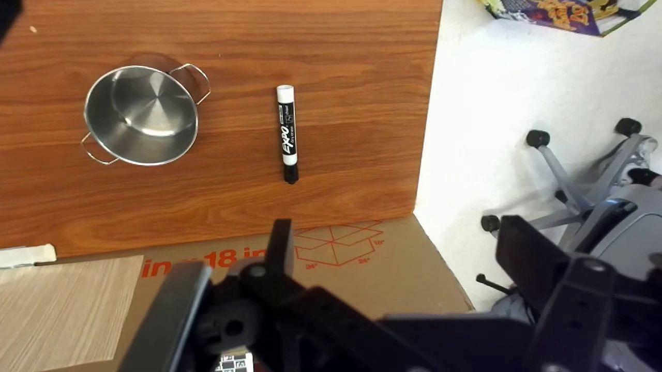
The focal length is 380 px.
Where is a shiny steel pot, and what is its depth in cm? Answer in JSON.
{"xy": [101, 111], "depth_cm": 36.1}
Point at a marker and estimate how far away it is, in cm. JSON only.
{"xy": [287, 128], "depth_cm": 42.6}
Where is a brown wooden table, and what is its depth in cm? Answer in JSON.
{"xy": [357, 170], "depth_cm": 49.0}
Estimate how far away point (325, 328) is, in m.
0.082
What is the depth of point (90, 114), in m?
0.337
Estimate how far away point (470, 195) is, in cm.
131.7
